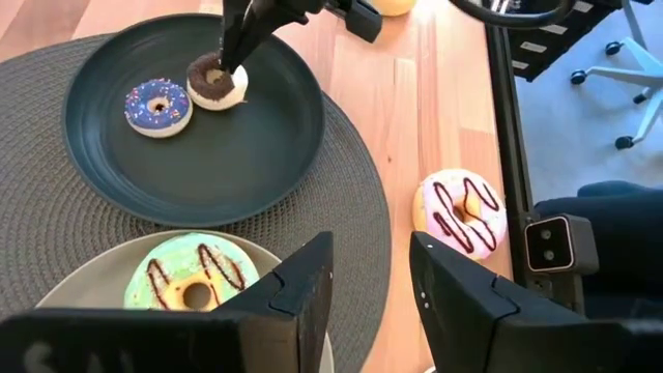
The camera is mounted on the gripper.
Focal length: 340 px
<question>In photo terms, if a rope tied to the green donut is pulled leftwards, does the green donut move toward the centre or away from the centre?</question>
<answer>Away from the centre</answer>
<question>To centre the green donut in the next shot, should the wrist yaw right or left?</question>
<answer>Left</answer>
